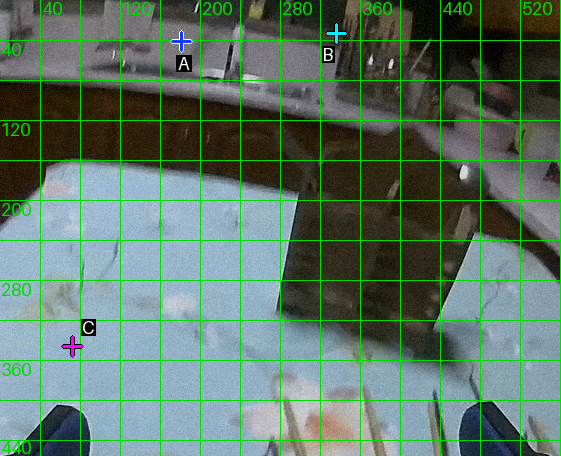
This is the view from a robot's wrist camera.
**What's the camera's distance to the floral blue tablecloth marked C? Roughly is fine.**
approx. 302 mm

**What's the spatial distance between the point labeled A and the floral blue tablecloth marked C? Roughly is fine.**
approx. 1687 mm

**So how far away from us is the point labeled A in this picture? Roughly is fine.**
approx. 1730 mm

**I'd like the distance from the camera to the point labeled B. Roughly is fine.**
approx. 1843 mm

